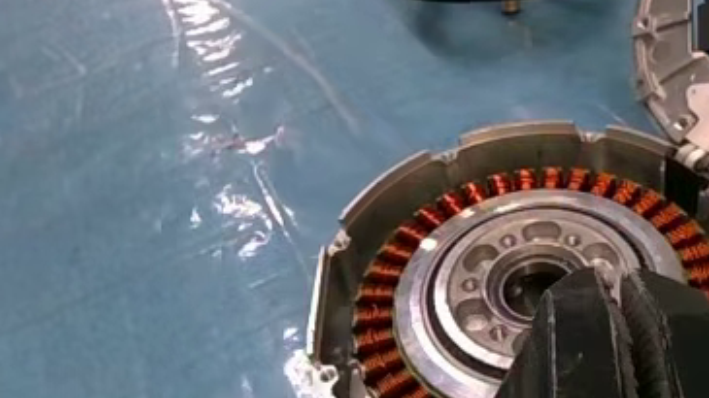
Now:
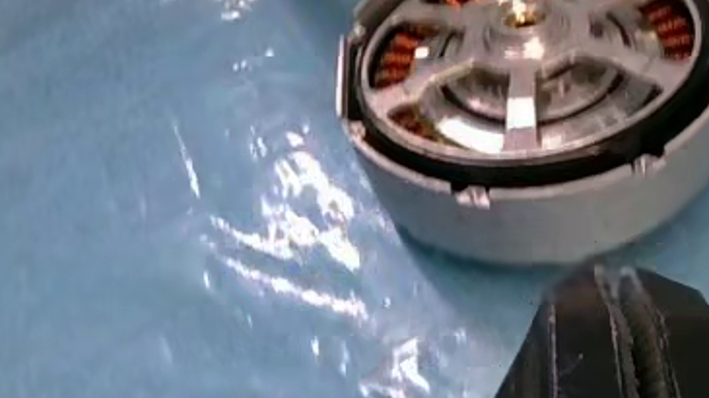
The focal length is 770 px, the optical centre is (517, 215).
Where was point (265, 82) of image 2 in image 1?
[235, 278]
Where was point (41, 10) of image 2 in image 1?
[3, 168]
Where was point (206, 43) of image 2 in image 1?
[176, 220]
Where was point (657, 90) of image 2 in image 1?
hidden
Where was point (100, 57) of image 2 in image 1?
[57, 229]
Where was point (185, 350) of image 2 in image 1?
out of view
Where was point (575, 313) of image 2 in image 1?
on the gripper
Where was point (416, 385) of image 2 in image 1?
out of view
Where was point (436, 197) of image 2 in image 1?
out of view
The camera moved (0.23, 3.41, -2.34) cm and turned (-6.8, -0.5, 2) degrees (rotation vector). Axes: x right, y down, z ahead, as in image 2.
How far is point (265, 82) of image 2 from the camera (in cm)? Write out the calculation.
Same point in image 1: (235, 278)
Lens distortion: small
With the camera's turn undone = (235, 278) rotated by (6.8, 0.5, -2) degrees = (244, 196)
Parallax in y = 196 - 82 = 114 px
Pixels from centre = 196 - 215 = -19 px
Depth = (focal length * move down - pixels from centre * move ahead) / parallax = (770 * 3.41 - (-19) * (-2.34)) / 114 = (2625.7 - 44.46) / 114 = 2581.24 / 114 = 22.6 cm
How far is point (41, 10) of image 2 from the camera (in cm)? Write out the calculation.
Same point in image 1: (3, 168)
Lens distortion: small
With the camera's turn undone = (3, 168) rotated by (6.8, 0.5, -2) degrees = (3, 94)
Parallax in y = 94 - 10 = 84 px
Pixels from centre = 94 - 215 = -121 px
Depth = (focal length * move down - pixels from centre * move ahead) / parallax = (770 * 3.41 - (-121) * (-2.34)) / 84 = (2625.7 - 283.14) / 84 = 2342.56 / 84 = 27.9 cm
